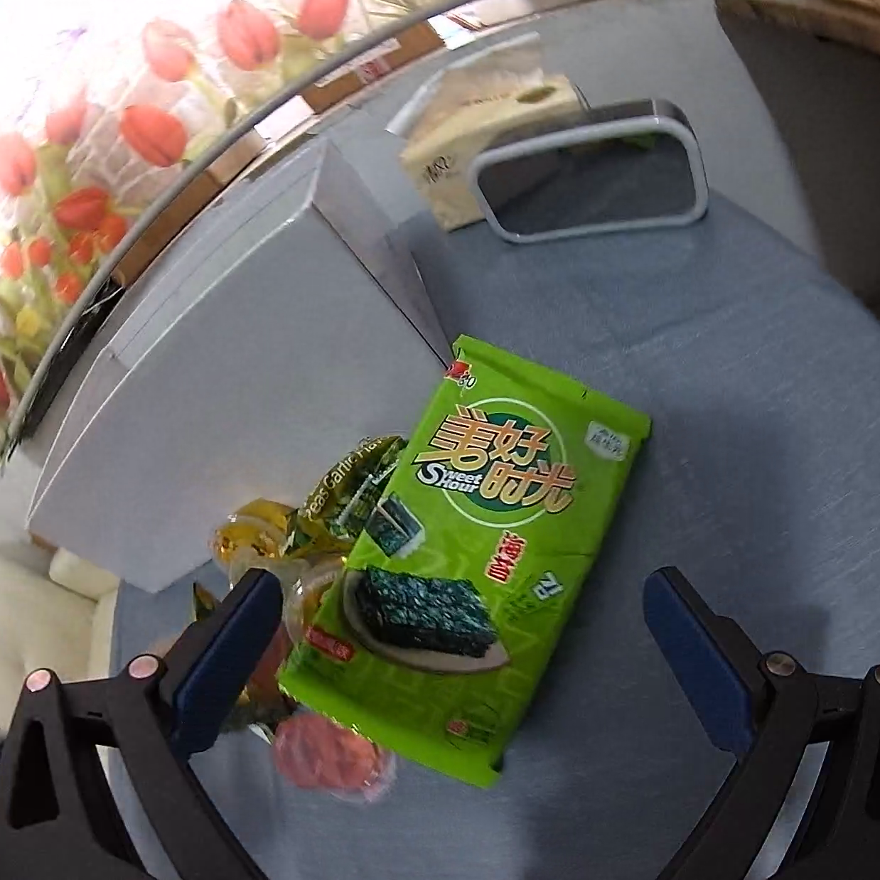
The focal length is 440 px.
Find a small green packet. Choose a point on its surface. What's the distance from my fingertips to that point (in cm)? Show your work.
Where the fingertips would meet: at (462, 567), depth: about 12.9 cm
Small green packet: at (428, 650), depth: about 12.0 cm
Forward = object depth - fingertip depth = 12.0 - 12.9 = -0.9 cm
Right of the fingertips: about -1.0 cm
Down from the fingertips: about 2.4 cm
Distance = sqrt(forward^2 + right^2 + down^2) = sqrt((-0.9)^2 + (-1.0)^2 + 2.4^2) = 2.8 cm
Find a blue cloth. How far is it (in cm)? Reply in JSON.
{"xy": [804, 473], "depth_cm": 11.9}
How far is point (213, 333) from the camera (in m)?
0.141
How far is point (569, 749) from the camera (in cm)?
11.3
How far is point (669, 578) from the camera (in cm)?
9.6
